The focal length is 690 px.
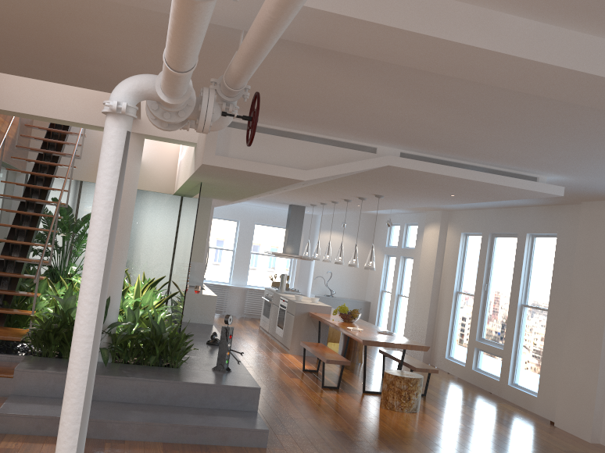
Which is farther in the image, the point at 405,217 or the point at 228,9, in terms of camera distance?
the point at 405,217

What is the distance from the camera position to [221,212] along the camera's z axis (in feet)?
51.6

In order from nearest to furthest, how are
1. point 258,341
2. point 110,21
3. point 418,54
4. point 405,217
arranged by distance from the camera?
point 418,54 → point 110,21 → point 258,341 → point 405,217

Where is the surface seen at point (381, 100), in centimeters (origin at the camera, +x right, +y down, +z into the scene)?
(51, -82, 449)

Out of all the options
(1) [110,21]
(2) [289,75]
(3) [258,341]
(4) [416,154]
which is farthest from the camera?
(3) [258,341]

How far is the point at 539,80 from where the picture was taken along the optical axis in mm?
3257

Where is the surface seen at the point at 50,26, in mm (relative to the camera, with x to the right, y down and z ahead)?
(-1384, -1103, 3898)

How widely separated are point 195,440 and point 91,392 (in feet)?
9.82

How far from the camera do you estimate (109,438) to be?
5513 millimetres

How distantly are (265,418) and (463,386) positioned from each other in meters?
4.37

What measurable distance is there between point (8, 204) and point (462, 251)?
7088 mm

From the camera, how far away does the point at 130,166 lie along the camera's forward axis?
6.77 m

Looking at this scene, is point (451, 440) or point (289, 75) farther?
point (451, 440)

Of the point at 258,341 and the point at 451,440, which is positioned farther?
the point at 258,341

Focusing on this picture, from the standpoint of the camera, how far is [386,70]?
12.4 feet

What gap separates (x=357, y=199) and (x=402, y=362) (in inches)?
102

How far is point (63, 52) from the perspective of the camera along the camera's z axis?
4.47 meters

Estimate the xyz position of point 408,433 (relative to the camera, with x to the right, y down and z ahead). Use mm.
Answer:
(1057, 2070, 6863)

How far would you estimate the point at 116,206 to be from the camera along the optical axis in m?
2.90

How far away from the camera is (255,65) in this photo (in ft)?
9.18

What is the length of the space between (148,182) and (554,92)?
8385 millimetres

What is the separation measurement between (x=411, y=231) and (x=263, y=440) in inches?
343

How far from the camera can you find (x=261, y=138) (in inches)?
237
